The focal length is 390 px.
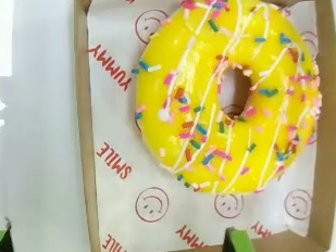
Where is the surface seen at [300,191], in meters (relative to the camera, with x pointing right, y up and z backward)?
(0.076, -0.036, -0.213)

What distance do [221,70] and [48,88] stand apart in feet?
0.247

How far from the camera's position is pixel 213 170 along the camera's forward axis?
167 millimetres

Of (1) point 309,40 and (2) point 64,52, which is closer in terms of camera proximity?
(2) point 64,52

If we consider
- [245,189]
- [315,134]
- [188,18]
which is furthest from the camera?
[315,134]

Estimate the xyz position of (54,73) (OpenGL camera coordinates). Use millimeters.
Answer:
(-49, 23, -168)

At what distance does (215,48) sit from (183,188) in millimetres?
73

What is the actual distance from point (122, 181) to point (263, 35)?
9.3 centimetres

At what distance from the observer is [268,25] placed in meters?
0.168

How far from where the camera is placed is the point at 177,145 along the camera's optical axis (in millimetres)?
161

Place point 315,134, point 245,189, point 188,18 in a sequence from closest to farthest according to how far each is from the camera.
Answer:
point 188,18, point 245,189, point 315,134

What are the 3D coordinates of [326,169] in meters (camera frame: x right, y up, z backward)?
(0.087, -0.023, -0.204)

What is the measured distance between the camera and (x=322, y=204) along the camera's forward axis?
0.680ft

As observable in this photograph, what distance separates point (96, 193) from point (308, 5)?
0.476ft

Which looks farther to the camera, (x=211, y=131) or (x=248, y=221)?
(x=248, y=221)

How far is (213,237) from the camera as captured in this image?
0.205 meters

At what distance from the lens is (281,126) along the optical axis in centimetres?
17.4

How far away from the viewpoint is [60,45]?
167mm

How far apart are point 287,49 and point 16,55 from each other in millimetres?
121

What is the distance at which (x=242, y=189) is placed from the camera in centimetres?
17.8

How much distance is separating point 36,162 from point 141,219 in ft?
0.192

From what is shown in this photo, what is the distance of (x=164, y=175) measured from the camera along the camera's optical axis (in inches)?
7.50
